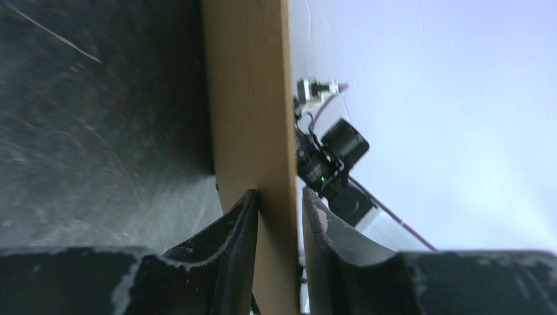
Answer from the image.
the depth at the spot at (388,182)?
27.5 in

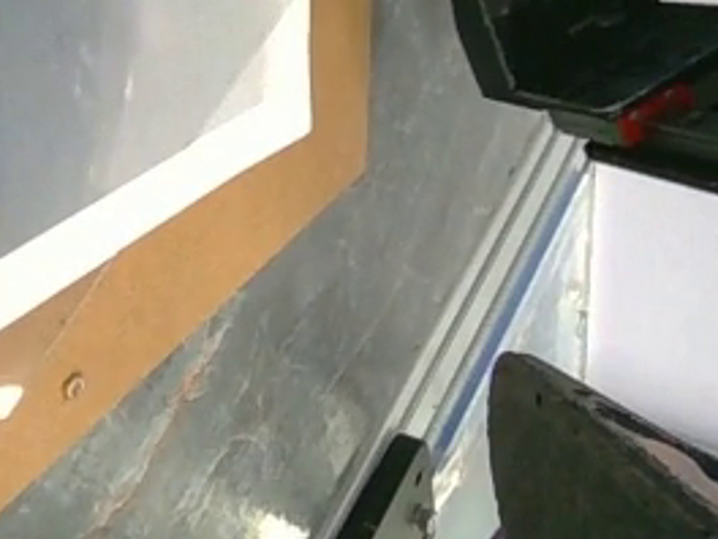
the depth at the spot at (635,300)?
24.8 in

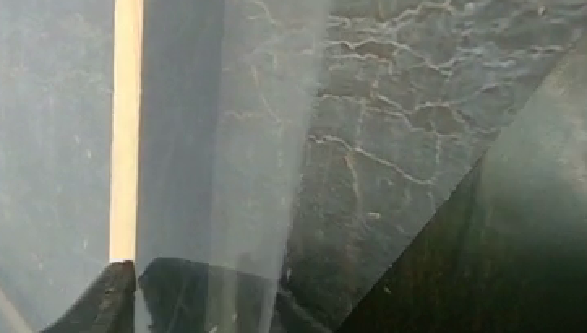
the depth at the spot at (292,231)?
5.7 in

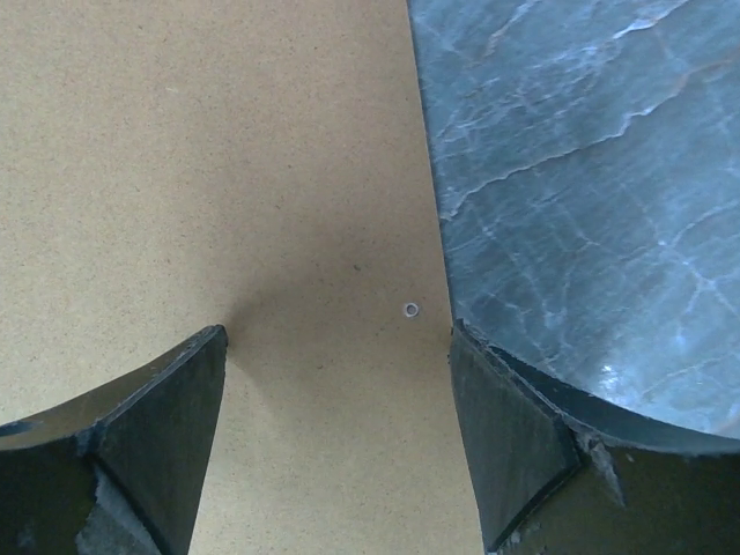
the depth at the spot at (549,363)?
5.9 in

